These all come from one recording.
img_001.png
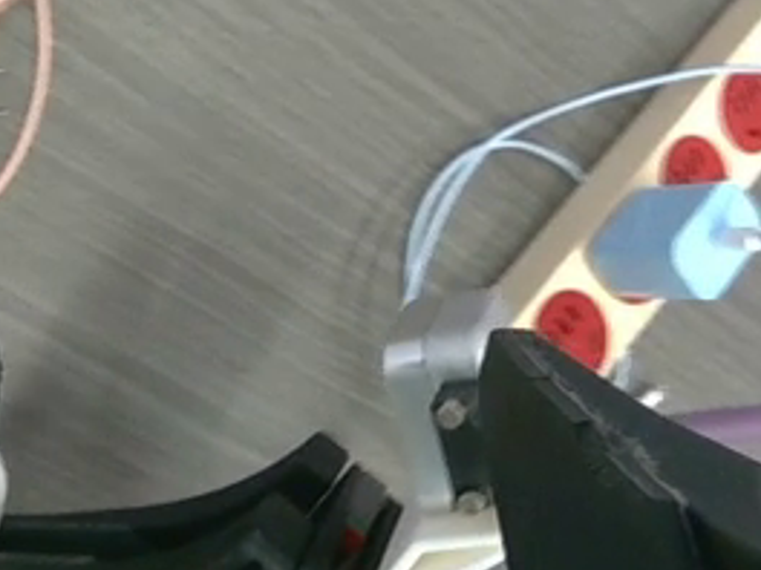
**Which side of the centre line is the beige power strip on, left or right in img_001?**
right

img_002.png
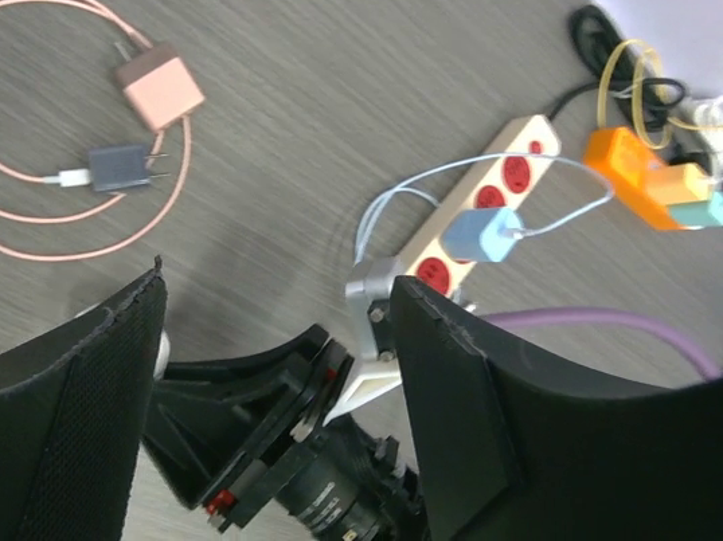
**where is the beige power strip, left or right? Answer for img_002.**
right

